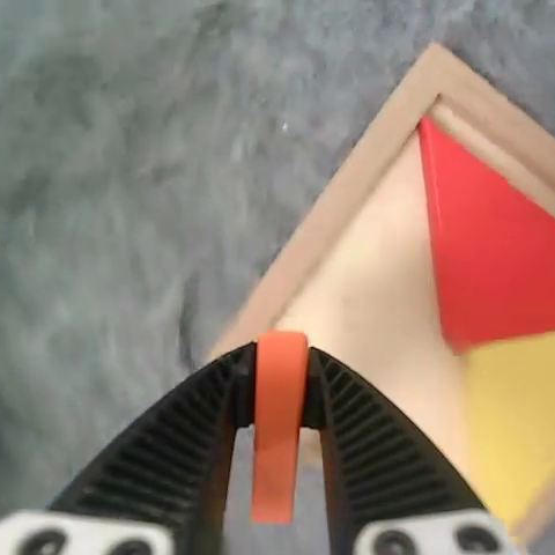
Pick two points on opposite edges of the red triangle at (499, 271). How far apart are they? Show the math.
Physical span ≈ 4.7 cm
Edges: (448, 338), (546, 212)
Apparent span = √((546 − 448)² + (338 − 212)²) = 160 px
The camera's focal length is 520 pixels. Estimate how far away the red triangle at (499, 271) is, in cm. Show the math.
Depth = focal length × physical span / apparent span = 520 × 4.7 / 160 = 15.3 cm
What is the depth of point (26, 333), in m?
0.168
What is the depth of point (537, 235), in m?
0.156
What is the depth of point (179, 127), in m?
0.159
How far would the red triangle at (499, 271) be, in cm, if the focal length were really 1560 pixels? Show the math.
Depth = focal length × physical span / apparent span = 1560 × 4.7 / 160 = 45.8 cm
